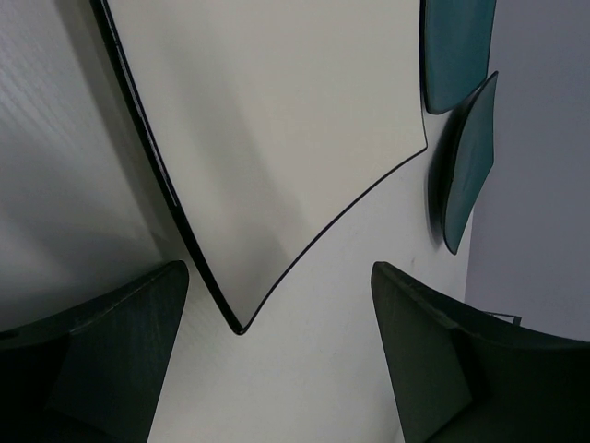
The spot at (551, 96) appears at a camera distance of nineteen inches.
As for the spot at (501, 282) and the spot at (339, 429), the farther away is the spot at (501, 282).
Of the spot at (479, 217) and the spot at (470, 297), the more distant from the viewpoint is the spot at (470, 297).
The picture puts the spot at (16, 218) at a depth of four inches.
